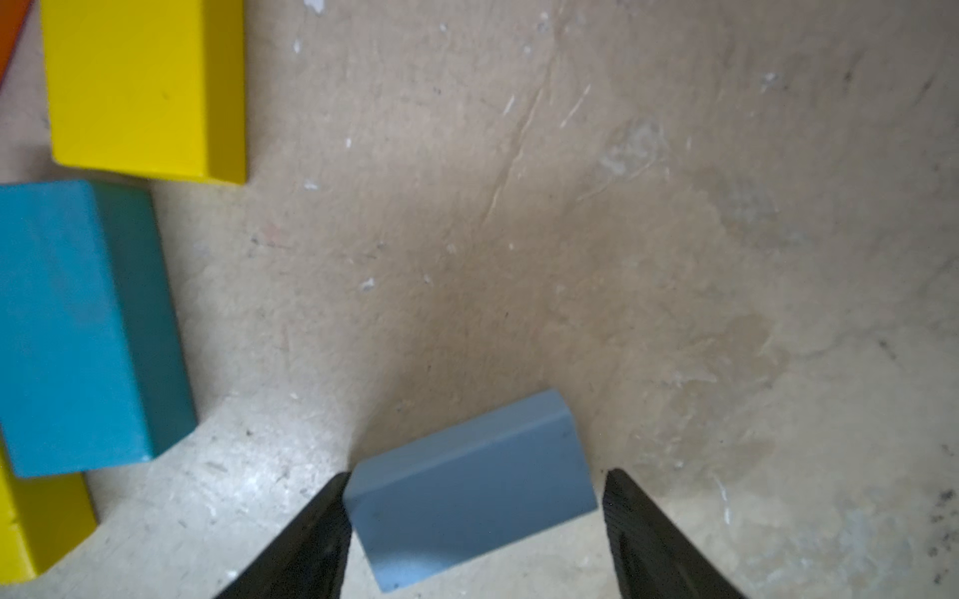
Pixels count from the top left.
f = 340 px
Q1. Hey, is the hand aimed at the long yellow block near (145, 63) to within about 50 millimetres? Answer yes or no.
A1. No

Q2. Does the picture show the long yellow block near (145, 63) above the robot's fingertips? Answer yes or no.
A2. Yes.

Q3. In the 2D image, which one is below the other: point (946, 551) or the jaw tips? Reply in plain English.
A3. Point (946, 551) appears below the jaw tips in the 2D image.

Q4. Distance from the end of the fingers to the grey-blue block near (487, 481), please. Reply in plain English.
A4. Distance from the claw tips to the grey-blue block near (487, 481) is estimated at 1.3 centimetres.

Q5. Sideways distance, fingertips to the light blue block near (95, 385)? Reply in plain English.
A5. Relative to the jaws, the side-to-side position of the light blue block near (95, 385) is 8.4 centimetres to the left.

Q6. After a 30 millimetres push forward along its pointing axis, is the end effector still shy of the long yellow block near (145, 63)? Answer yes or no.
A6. No

